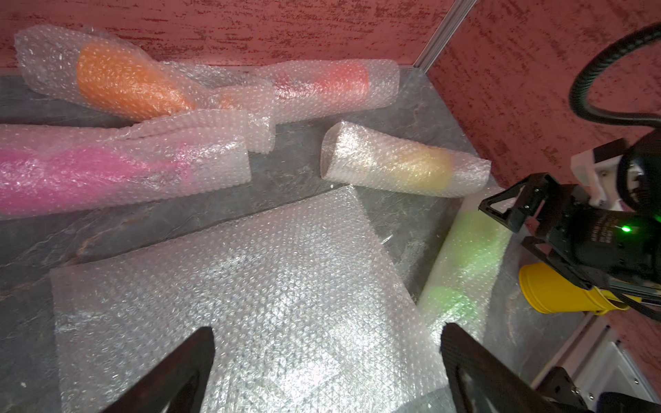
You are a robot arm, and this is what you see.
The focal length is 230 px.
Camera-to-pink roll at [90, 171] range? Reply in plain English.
The pink roll at [90, 171] is at a depth of 9.8 inches.
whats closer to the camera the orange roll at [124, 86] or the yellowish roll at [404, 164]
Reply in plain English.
Of the orange roll at [124, 86] and the yellowish roll at [404, 164], the one in front from the camera's view is the orange roll.
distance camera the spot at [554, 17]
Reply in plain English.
The distance from the camera to the spot at [554, 17] comes out to 18.7 inches.
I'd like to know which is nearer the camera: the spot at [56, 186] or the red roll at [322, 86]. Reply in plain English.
Between the red roll at [322, 86] and the spot at [56, 186], the nearer to the camera turns out to be the spot at [56, 186].
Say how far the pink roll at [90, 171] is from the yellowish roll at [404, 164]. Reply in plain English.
The vector from the pink roll at [90, 171] to the yellowish roll at [404, 164] has a length of 16.6 inches.
